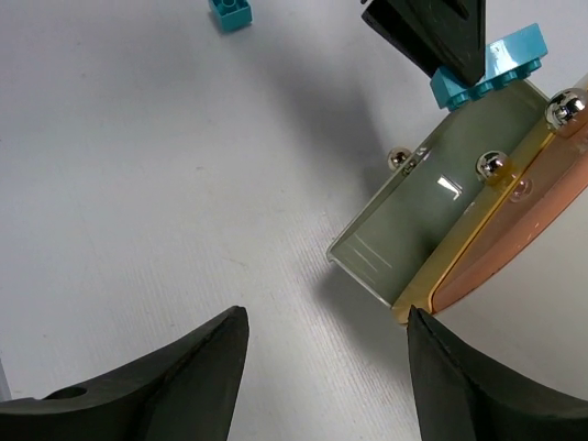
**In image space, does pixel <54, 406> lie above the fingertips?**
No.

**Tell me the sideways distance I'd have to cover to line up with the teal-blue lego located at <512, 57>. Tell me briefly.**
From here, 10.5 cm to the right.

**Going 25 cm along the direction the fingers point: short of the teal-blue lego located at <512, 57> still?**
no

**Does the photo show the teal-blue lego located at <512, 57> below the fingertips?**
No.

